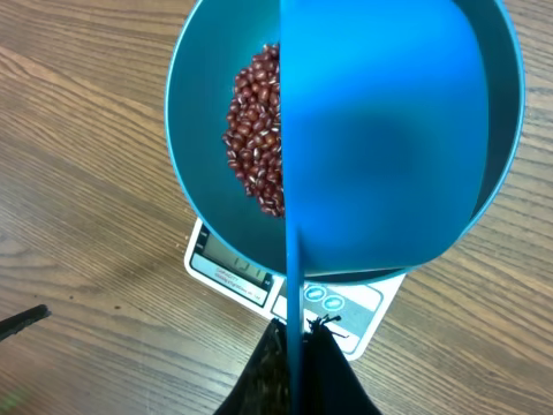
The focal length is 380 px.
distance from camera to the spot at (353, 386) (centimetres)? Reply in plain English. The camera depth at the spot at (353, 386) is 6.0 cm.
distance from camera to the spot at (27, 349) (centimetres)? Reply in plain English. The camera depth at the spot at (27, 349) is 37.4 cm.
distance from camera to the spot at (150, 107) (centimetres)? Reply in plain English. The camera depth at the spot at (150, 107) is 31.3 cm.
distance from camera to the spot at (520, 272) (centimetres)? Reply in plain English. The camera depth at the spot at (520, 272) is 24.0 cm.
